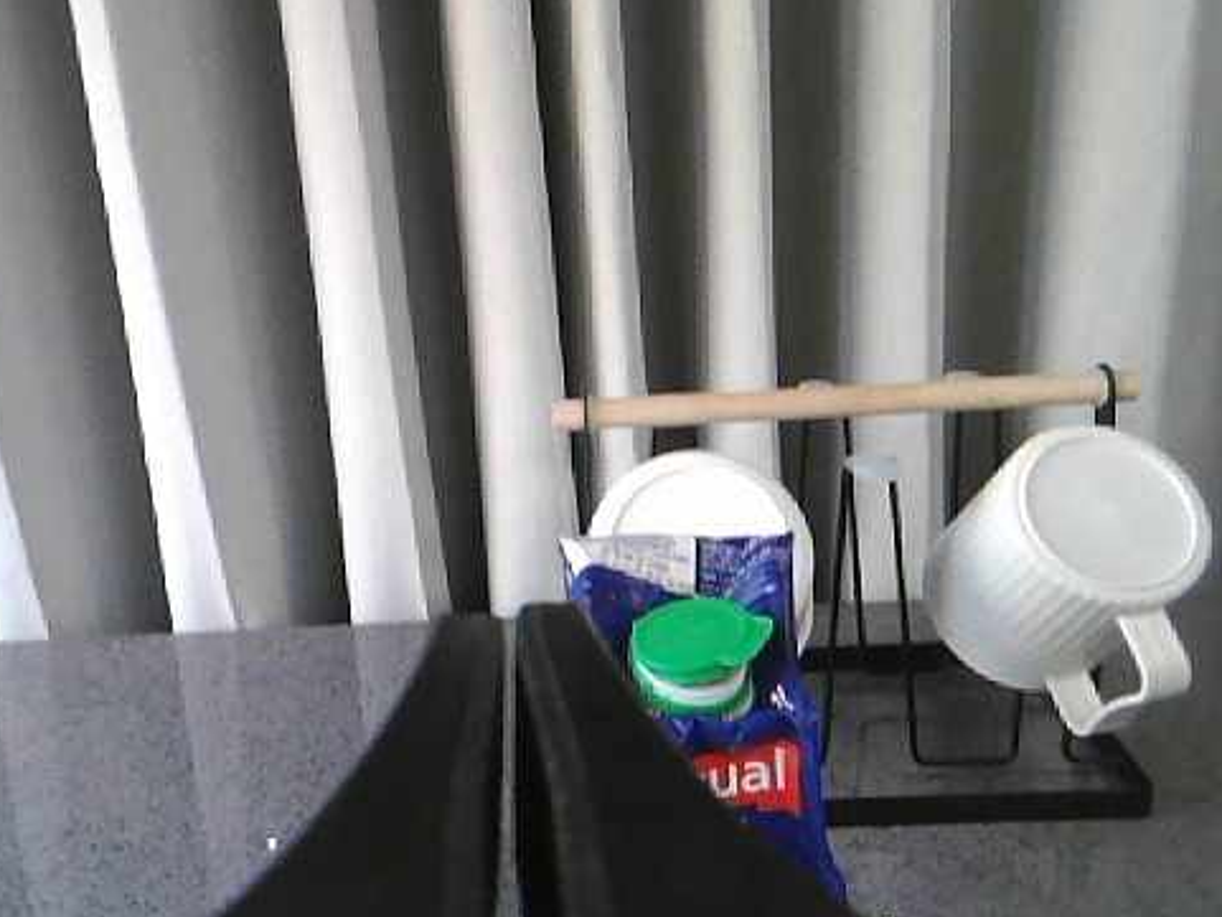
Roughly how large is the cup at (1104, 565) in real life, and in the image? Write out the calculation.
Real size ≈ 11.7 cm
Edges: (997, 682), (1188, 475)
Size in the image = √((1188 - 997)² + (682 - 475)²) = 282 px
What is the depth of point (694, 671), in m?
0.294
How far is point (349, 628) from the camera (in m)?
0.739
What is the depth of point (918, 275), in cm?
62.8
